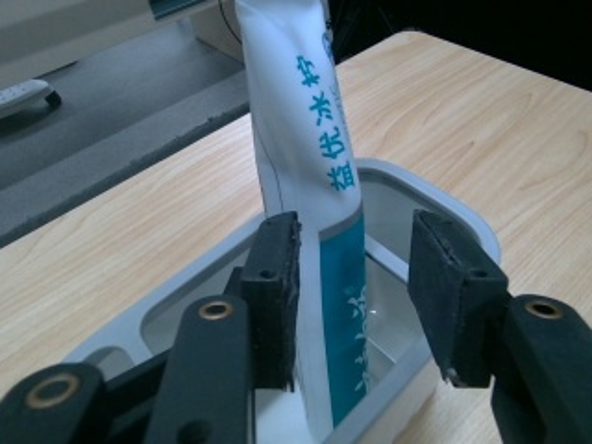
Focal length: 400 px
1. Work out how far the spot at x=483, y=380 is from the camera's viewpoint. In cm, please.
7.6 cm
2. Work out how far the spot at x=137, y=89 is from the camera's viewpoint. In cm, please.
158.3 cm
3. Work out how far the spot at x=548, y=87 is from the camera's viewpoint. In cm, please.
37.4 cm
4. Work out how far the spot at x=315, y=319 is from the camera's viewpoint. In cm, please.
10.5 cm
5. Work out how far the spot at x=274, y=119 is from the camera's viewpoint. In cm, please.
9.3 cm
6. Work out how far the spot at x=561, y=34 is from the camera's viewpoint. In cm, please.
89.3 cm
